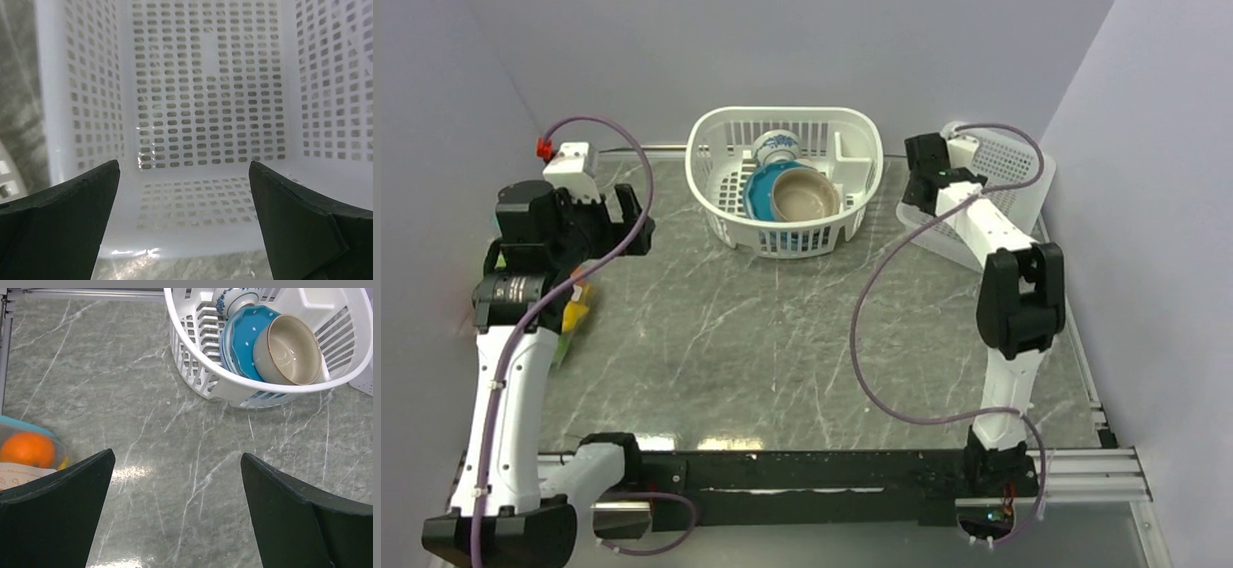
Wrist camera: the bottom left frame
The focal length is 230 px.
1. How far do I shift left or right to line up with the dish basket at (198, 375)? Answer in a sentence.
The side offset from the fingertips to the dish basket at (198, 375) works out to 0.026m to the right.
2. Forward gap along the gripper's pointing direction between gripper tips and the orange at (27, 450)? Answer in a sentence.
The remaining forward travel before the fingers are even with the orange at (27, 450) is 0.115m.
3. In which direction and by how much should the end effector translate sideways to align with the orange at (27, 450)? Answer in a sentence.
The side-to-side move that centers the gripper on the orange at (27, 450) is 0.243m to the left.
